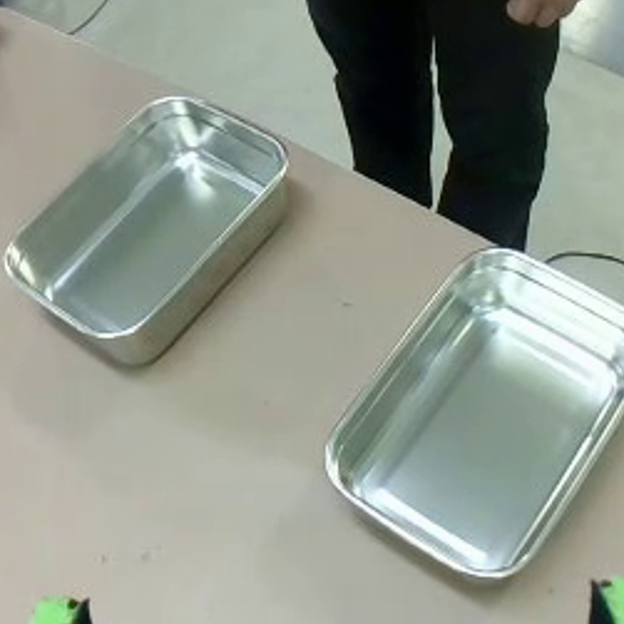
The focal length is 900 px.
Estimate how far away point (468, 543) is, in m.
0.510
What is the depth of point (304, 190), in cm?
64.2
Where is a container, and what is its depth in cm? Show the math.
Position in the image: (130, 252)
Opposite edges: (65, 321), (245, 121)
Size in pixels = sqrt((245 - 65)^2 + (321 - 121)^2) = 269 px
Physical size: about 18.9 cm
Depth = focal length * physical size / size in pixels = 900 * 18.9 / 269 = 63.2 cm
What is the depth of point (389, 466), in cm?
53.6
